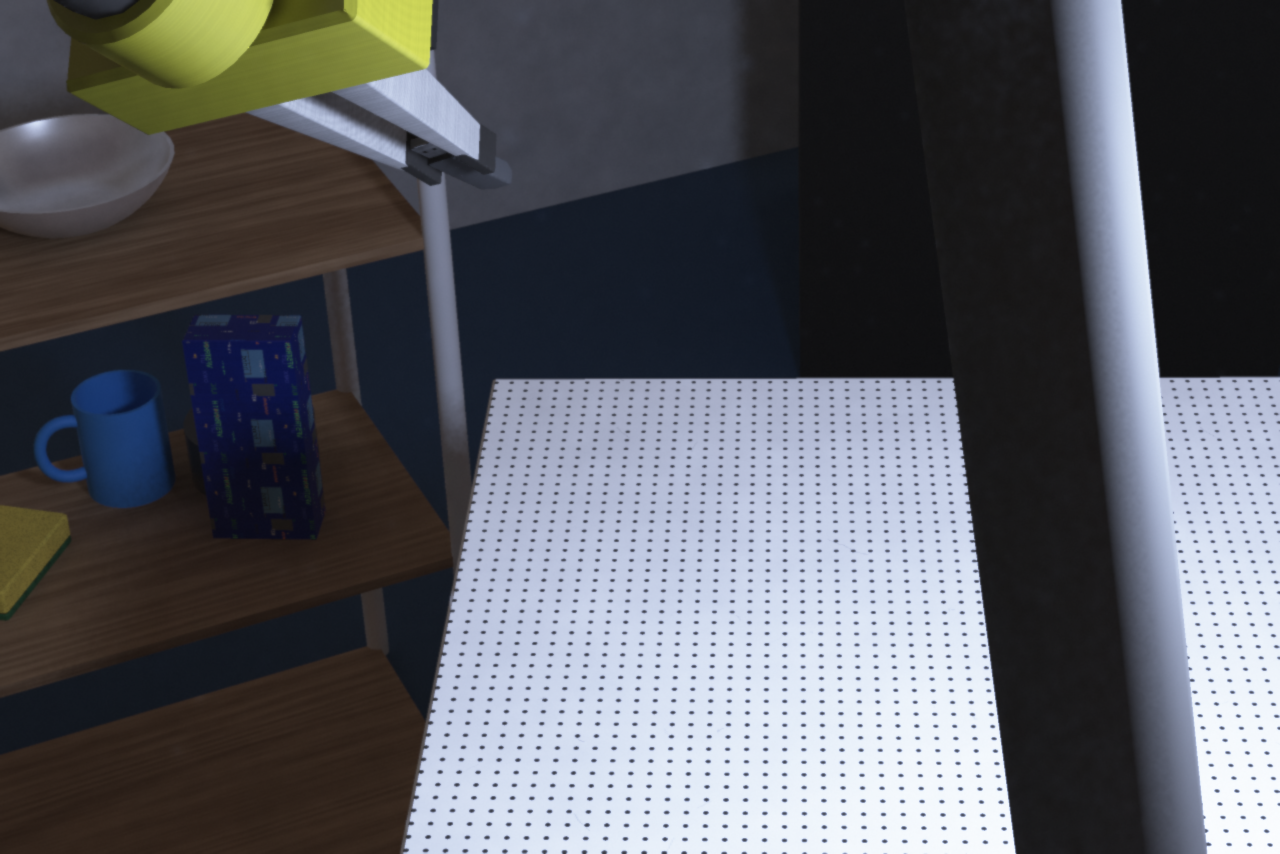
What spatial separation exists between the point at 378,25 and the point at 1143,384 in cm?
33.2

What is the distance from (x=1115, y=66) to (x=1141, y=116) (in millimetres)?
1843

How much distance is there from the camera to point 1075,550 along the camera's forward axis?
0.67 metres

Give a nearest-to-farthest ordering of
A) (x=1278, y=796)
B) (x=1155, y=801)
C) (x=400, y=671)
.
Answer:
(x=1155, y=801)
(x=1278, y=796)
(x=400, y=671)

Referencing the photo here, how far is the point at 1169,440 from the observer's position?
4.308 ft

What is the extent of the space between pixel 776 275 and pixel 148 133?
1904 millimetres

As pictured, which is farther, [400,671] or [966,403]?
[400,671]

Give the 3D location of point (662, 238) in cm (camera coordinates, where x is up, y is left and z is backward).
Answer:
(22.6, -2.7, -290.6)

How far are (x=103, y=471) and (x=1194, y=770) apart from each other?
1.36m

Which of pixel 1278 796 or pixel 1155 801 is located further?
pixel 1278 796

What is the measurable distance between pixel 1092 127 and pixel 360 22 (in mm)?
316

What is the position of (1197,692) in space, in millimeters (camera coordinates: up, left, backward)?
(-124, -261, -1131)

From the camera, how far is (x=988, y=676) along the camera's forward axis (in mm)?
1147

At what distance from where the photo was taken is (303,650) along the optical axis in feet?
7.37

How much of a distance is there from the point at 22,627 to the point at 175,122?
95.5 cm

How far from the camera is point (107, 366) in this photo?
8.846 ft

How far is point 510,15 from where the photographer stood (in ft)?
9.31

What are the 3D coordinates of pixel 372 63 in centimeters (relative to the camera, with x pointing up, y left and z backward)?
(13.3, 9.8, -88.4)

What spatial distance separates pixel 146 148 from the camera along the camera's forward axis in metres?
1.79

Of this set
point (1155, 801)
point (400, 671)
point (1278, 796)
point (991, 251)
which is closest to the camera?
point (991, 251)

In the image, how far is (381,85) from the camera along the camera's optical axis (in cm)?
92.8

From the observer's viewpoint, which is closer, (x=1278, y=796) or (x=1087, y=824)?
(x=1087, y=824)

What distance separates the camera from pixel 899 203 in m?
2.49
